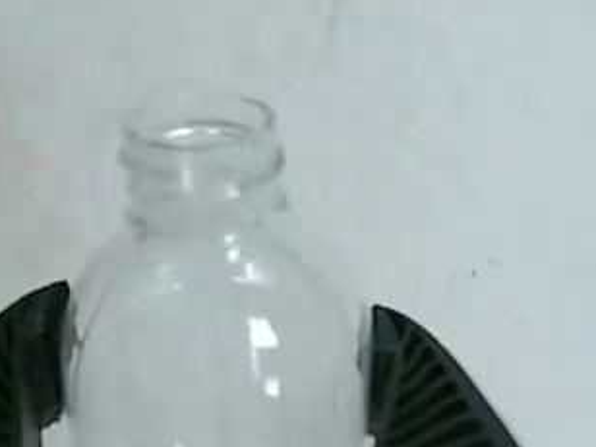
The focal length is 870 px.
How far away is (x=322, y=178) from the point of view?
10.31 inches

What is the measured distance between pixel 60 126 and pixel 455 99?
0.118m

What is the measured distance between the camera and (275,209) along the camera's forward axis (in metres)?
0.260

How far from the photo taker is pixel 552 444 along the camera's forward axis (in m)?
0.272

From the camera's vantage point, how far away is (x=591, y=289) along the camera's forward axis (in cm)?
27.4

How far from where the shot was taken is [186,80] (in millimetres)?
256

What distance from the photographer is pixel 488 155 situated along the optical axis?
0.269 meters

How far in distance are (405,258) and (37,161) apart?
0.371 feet

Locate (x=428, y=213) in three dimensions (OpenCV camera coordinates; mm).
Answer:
(39, -3, 267)

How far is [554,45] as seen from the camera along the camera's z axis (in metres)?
0.272

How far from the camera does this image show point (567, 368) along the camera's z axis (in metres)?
0.273

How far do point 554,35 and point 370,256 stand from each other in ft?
0.286

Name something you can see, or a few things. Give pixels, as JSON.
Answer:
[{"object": "open bottle", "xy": [206, 233]}]

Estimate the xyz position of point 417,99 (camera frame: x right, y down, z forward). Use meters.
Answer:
(0.035, -0.037, 0.266)
